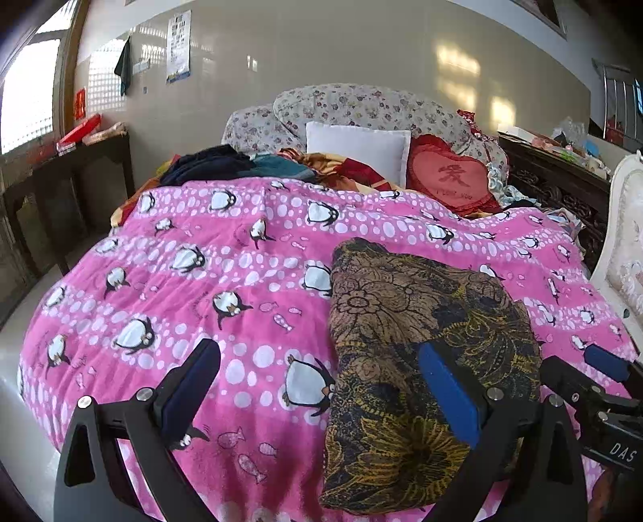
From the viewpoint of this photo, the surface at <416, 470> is 10.4 centimetres away.
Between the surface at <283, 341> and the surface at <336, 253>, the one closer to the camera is the surface at <283, 341>.
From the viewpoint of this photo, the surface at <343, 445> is 12.9 centimetres away.
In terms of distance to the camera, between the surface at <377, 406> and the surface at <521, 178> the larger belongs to the surface at <521, 178>.
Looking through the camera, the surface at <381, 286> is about 21.2 centimetres away.
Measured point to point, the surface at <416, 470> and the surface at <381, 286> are 15.2 centimetres apart.
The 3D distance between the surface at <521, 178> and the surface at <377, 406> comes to 139.8 centimetres.
